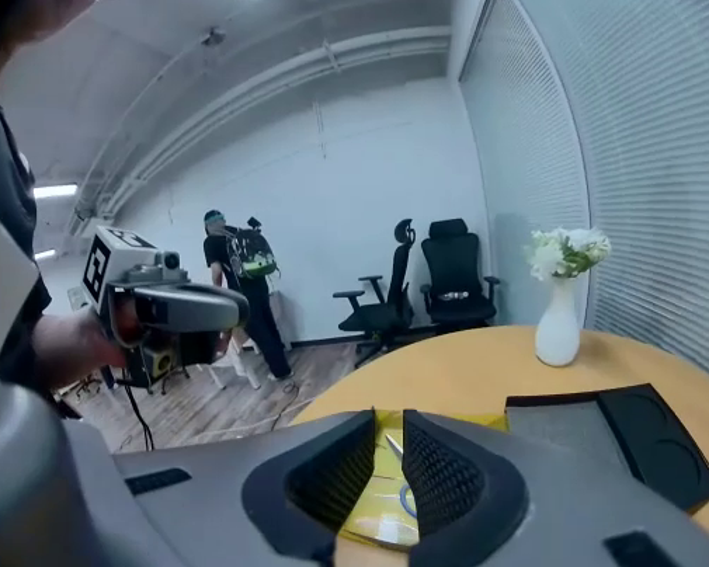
Given the surface at (239, 199) and the scissors at (405, 496), return the one farther from the camera.
=> surface at (239, 199)
Is the surface at (308, 295) nearer to the point the photo was taken from than the surface at (480, 282)?
=> no
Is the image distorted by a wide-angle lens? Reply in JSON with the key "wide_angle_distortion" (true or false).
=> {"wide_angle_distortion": true}
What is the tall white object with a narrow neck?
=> It is a white vase.
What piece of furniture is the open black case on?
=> A round wooden table
From where the camera sits, does the surface at (480, 198) lie nearer than the surface at (570, 400)?
=> no
